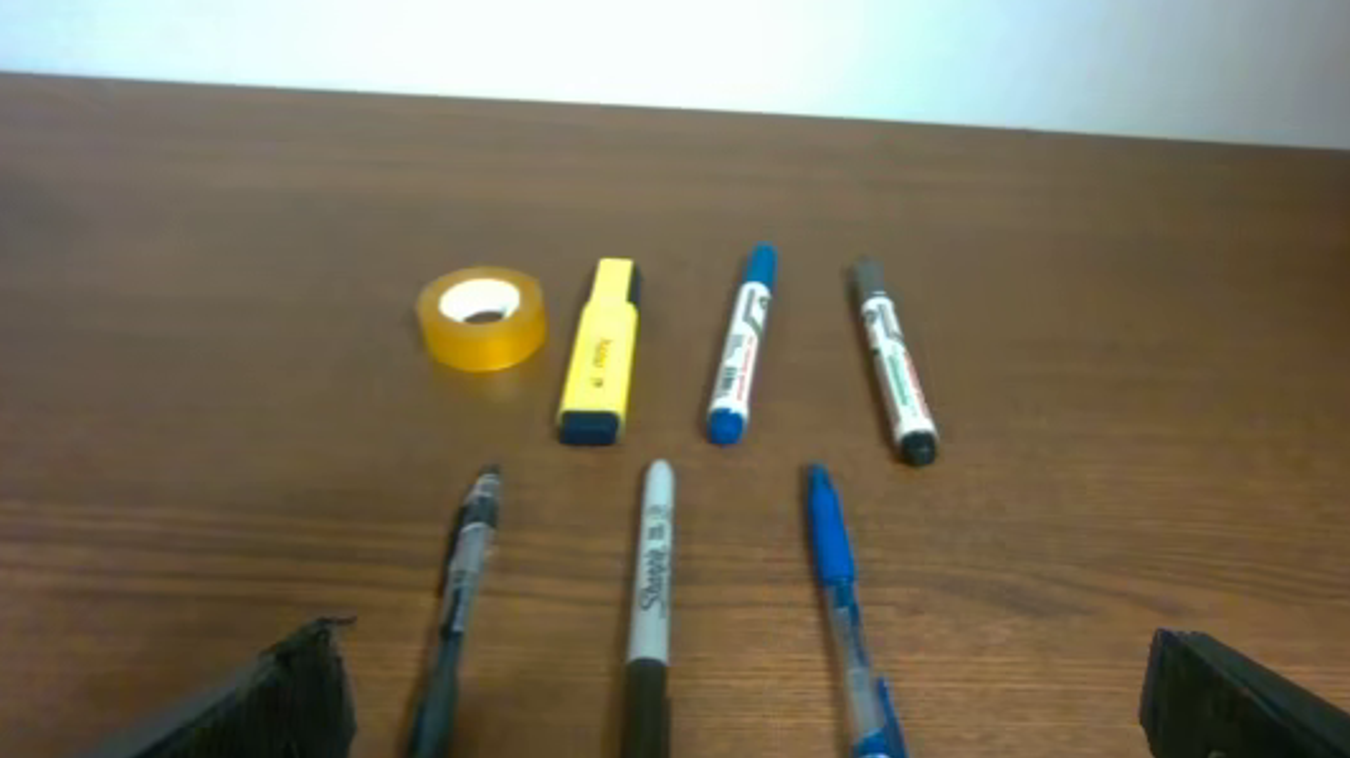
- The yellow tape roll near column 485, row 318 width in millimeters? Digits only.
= 51
